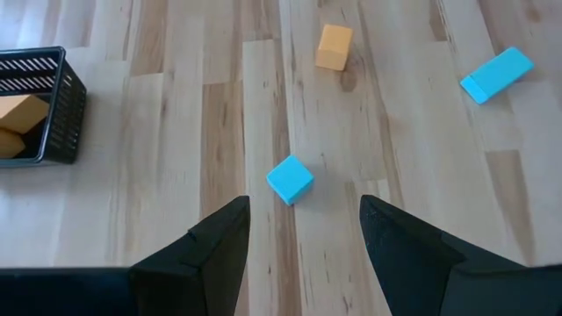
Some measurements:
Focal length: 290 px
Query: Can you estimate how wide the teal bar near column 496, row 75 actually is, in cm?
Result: About 3.0 cm, judging by the image.
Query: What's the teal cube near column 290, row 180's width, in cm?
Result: Close to 3.3 cm.
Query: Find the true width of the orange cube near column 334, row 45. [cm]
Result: Looks like 3.0 cm.
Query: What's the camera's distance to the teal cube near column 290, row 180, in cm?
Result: 24.0 cm or so.
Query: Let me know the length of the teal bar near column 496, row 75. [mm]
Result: It's 66 mm long.
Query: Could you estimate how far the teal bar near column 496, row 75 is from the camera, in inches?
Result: 10.6 in or so.
